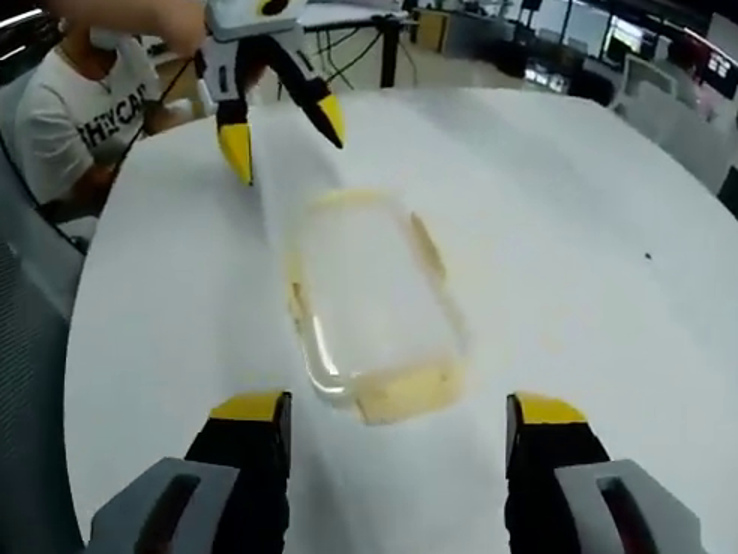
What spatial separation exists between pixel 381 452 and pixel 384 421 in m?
0.019

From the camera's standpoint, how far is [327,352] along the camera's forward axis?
19.7cm

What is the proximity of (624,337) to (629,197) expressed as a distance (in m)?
0.273

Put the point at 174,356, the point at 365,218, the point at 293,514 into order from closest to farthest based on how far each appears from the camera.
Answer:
the point at 293,514 < the point at 174,356 < the point at 365,218

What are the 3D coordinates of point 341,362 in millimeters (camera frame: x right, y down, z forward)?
(-18, 53, 193)

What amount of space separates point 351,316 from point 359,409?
2.55 inches

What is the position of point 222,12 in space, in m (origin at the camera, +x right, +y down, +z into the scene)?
(-0.112, -0.189, 0.154)

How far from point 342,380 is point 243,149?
17.7 cm

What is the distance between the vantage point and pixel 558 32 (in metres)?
3.046

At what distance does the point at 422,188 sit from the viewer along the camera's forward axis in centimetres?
31.1

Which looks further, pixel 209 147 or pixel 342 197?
pixel 209 147

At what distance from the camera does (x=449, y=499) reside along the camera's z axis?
0.461 feet

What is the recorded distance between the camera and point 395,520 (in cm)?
13.4

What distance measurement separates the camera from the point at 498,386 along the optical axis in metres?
0.183

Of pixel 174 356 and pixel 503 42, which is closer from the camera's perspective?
pixel 174 356

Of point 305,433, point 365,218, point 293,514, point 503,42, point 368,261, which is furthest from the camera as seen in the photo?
point 503,42

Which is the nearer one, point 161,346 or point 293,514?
point 293,514

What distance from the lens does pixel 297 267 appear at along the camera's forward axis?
24.1 cm

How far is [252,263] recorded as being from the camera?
24.3 centimetres

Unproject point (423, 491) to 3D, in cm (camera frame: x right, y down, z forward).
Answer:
(2.8, 11.8, 14.4)

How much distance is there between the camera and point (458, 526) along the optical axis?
0.129m

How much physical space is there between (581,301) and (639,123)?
109.5cm

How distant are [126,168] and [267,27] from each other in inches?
12.74
